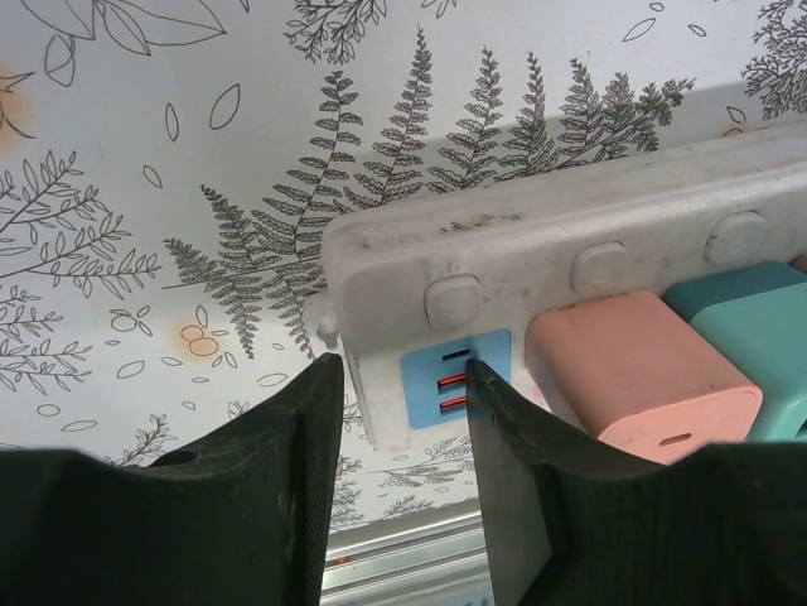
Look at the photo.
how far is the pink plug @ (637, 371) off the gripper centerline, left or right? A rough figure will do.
right: 6 cm
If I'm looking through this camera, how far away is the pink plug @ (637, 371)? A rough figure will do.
approx. 12 cm
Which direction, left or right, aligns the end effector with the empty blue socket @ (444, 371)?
right
